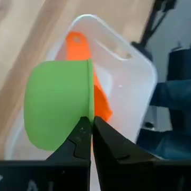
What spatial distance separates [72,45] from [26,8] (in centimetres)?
7.9

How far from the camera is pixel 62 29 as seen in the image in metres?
0.251

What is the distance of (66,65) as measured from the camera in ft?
0.401

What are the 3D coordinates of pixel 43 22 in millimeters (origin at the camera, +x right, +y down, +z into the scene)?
(-73, -103, 234)

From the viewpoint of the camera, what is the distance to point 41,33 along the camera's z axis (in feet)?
0.761

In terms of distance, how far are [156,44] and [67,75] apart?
169.0 centimetres

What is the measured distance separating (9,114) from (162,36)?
174.7 centimetres

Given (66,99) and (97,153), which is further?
(66,99)

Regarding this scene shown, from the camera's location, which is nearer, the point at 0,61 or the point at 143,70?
the point at 0,61

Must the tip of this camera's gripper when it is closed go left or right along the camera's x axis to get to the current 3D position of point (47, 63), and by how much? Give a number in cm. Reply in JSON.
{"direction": "left", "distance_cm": 3.1}

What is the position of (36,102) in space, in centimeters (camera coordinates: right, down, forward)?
(-3.7, 0.4, 10.6)

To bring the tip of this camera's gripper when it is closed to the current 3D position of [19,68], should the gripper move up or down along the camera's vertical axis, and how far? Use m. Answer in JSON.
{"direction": "up", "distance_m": 0.056}

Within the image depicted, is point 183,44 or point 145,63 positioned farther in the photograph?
point 183,44

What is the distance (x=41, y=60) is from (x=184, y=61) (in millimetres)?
849

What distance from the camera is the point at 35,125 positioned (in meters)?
0.107

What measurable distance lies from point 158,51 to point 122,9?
145.7cm

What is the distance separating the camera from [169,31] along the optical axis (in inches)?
68.83

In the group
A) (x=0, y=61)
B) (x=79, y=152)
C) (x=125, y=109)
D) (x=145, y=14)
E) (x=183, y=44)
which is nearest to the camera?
(x=79, y=152)

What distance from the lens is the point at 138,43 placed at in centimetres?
33.4

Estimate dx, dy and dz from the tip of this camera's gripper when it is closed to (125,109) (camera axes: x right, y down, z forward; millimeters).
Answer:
(47, 0, 152)

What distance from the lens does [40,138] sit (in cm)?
11.0

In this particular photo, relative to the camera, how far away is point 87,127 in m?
0.088

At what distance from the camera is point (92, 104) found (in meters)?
0.104

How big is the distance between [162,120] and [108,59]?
3.859 feet

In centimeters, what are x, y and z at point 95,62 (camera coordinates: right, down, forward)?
(-0.1, -5.3, 28.5)

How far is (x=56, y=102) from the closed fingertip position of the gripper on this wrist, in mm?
26

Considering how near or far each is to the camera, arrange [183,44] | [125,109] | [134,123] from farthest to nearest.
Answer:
[183,44]
[125,109]
[134,123]
